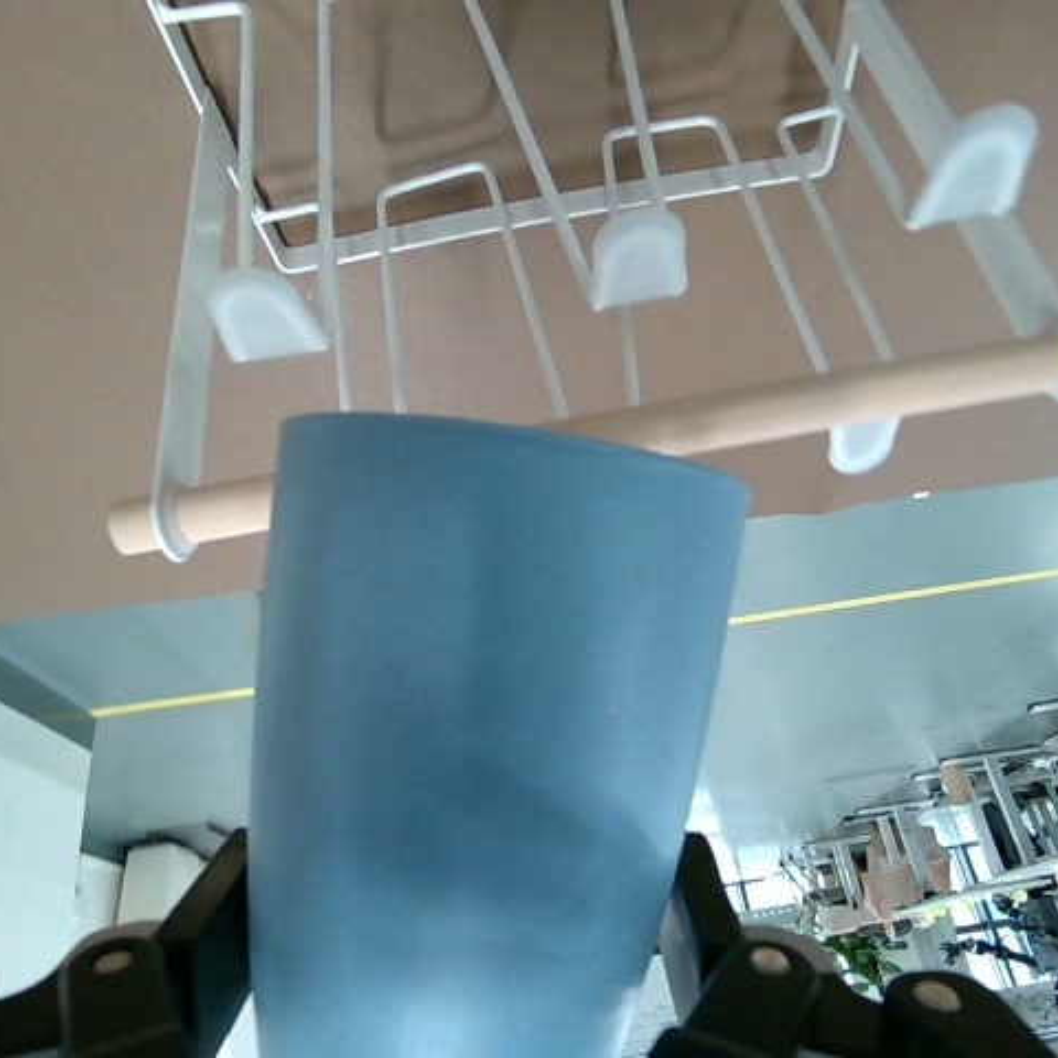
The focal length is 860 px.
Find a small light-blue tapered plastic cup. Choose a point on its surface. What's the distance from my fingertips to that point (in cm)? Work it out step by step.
Where the fingertips would meet: at (469, 861), depth: about 16.4 cm
Small light-blue tapered plastic cup: at (483, 748), depth: about 10.5 cm
Ahead = object depth - fingertip depth = 10.5 - 16.4 = -5.9 cm
Right of the fingertips: about 0.6 cm
Down from the fingertips: about -3.6 cm
Distance = sqrt(ahead^2 + right^2 + down^2) = sqrt((-5.9)^2 + 0.6^2 + (-3.6)^2) = 6.9 cm
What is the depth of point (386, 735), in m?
0.106
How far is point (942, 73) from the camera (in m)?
0.326
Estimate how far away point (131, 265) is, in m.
0.352
